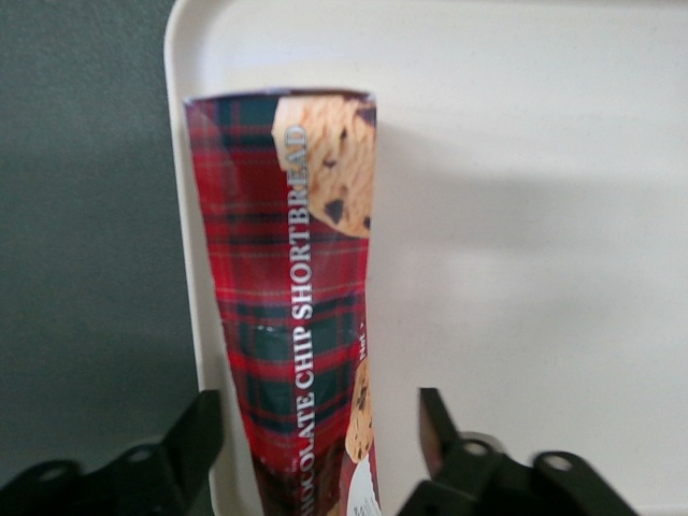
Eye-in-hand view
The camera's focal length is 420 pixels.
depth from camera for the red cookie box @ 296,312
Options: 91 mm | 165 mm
91 mm
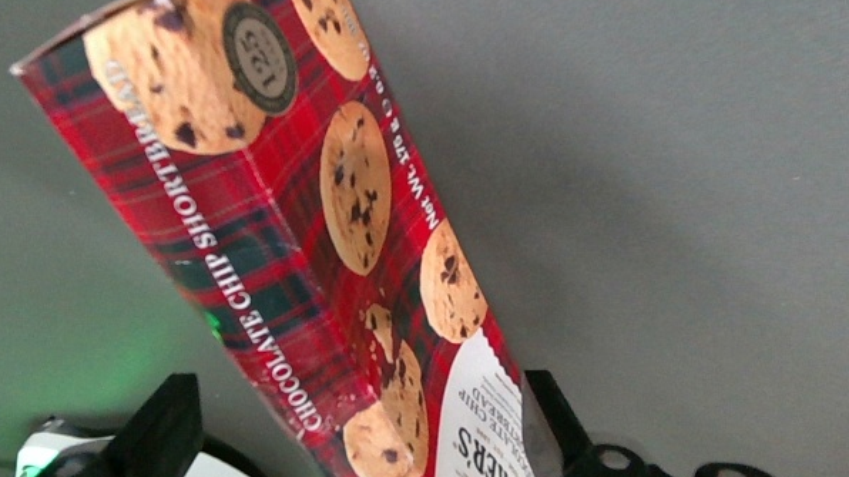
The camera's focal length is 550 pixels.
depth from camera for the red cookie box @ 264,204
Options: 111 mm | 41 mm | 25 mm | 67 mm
111 mm
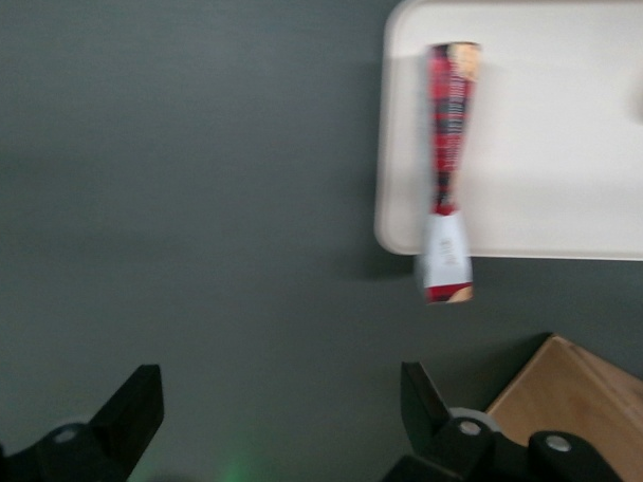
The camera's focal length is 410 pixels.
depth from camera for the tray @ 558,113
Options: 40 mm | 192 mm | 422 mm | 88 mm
422 mm
